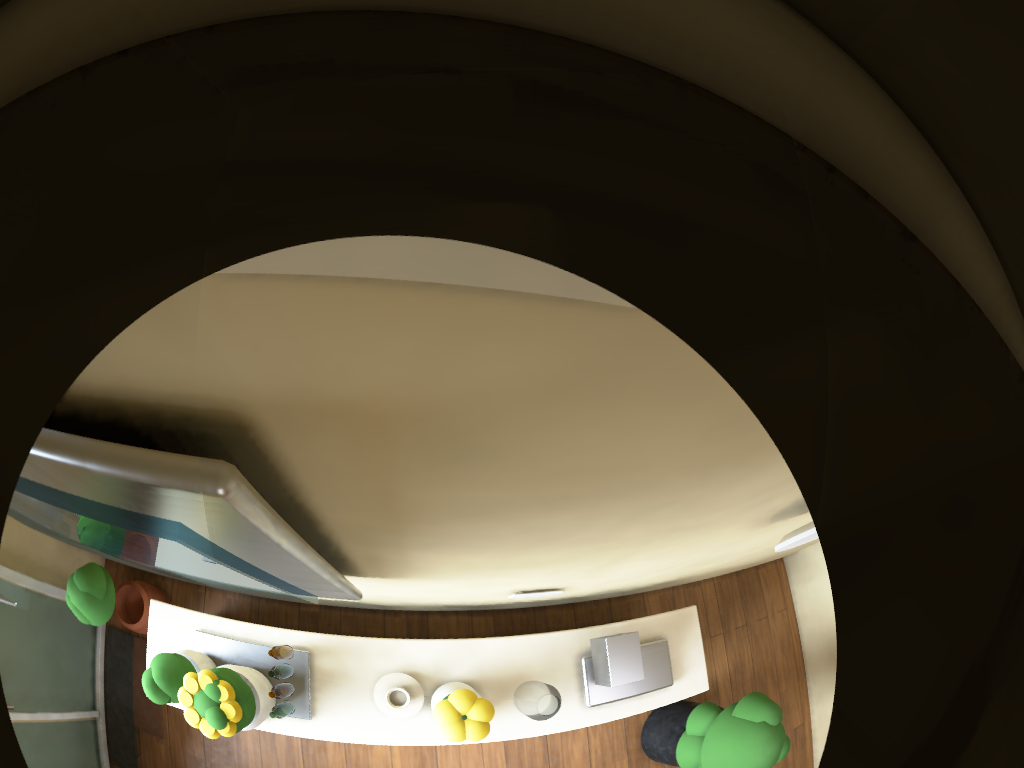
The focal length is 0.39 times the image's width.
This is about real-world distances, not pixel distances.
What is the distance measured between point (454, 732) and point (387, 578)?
2.512 feet

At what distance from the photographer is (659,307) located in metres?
0.02

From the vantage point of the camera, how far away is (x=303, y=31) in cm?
6.5

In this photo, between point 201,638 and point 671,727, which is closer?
point 201,638

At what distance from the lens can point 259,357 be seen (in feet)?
0.71

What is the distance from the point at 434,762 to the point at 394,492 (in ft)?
8.26

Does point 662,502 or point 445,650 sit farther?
point 445,650

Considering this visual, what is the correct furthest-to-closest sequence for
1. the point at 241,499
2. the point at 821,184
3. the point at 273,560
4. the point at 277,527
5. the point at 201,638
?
the point at 201,638 → the point at 273,560 → the point at 277,527 → the point at 241,499 → the point at 821,184

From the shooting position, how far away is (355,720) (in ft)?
4.03

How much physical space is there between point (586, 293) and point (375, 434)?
208mm

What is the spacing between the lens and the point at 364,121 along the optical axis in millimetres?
26

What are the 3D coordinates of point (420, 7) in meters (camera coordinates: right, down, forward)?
(-0.045, -0.185, 0.133)

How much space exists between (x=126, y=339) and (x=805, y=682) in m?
4.49

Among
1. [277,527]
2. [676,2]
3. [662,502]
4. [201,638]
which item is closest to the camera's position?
[676,2]

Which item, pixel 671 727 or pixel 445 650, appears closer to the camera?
pixel 445 650

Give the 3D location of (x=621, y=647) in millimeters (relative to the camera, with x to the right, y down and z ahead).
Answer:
(487, 1172, 1482)

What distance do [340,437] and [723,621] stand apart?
3.44 metres

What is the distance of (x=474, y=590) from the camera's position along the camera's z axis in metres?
1.26

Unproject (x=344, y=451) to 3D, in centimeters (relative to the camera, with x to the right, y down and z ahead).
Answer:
(-14.6, 5.9, 32.6)

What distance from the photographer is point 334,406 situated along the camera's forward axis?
268mm

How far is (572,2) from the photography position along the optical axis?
0.14 metres

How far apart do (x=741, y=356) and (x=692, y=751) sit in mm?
2679

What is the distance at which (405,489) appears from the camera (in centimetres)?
40.7
